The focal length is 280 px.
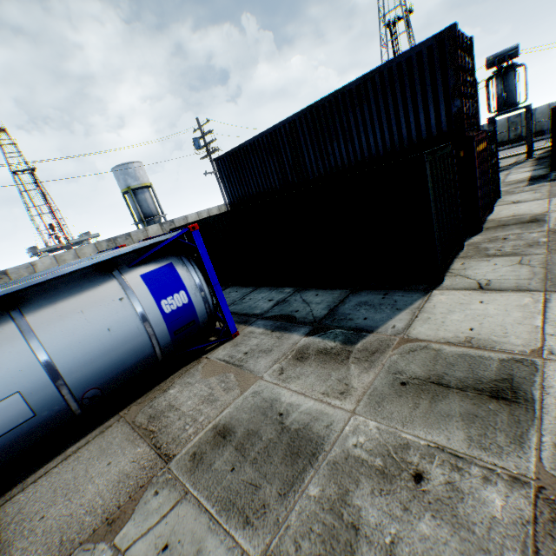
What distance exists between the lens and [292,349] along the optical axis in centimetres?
590

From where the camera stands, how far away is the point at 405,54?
342 inches

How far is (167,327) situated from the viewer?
602 centimetres

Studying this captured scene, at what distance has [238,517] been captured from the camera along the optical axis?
10.0 ft

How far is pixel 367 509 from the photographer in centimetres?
277

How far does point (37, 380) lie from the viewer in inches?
177

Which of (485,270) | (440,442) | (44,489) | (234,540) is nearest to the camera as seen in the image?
(234,540)

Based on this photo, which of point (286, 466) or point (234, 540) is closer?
point (234, 540)

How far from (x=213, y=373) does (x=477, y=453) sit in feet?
15.2

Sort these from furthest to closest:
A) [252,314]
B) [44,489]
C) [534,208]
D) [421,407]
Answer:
[534,208] → [252,314] → [44,489] → [421,407]

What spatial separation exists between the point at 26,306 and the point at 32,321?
30 centimetres

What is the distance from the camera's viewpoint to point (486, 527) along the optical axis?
7.82 feet

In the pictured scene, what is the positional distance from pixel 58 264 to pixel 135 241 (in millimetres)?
5068

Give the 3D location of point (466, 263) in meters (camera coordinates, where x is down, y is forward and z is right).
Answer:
(-0.38, 7.28, 4.93)

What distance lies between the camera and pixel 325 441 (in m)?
3.62

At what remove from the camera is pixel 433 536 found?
2432mm

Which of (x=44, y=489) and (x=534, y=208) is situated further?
(x=534, y=208)

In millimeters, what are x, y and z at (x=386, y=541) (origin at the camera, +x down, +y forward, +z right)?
(2367, 2496, 971)

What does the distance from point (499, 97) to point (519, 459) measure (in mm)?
26338

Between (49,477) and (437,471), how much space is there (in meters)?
5.71

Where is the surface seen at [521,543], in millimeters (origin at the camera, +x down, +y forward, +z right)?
(2133, 2234, 1959)

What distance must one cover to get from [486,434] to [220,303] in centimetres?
547

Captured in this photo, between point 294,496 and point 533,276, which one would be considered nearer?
point 294,496
